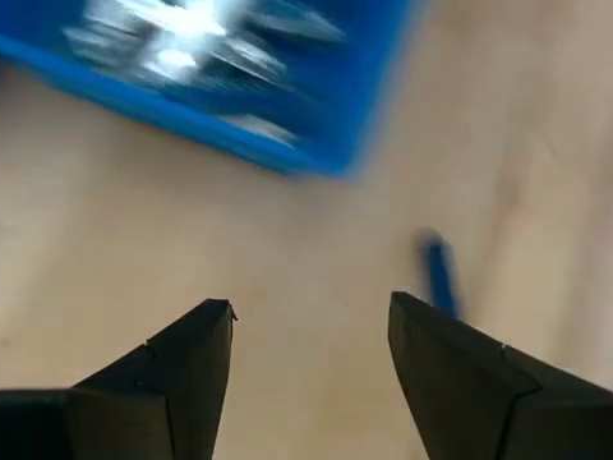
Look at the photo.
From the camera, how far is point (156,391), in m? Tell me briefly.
Looking through the camera, point (156,391) is about 0.057 meters away.
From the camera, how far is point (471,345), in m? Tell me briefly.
Looking through the camera, point (471,345) is about 0.077 meters away.
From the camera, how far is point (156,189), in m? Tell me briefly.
Looking through the camera, point (156,189) is about 0.188 meters away.
